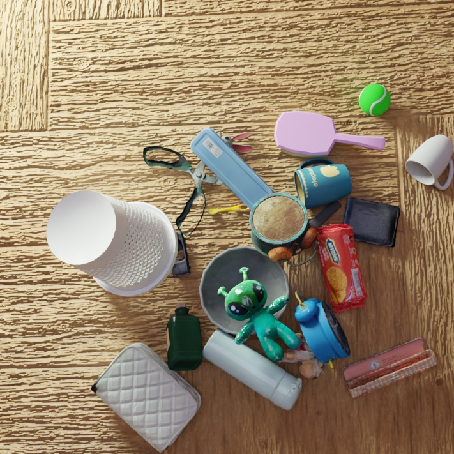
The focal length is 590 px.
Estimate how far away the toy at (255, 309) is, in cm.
111.8
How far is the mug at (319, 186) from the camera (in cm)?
119.9
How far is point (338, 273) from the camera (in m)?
1.12
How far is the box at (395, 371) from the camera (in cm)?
115.4
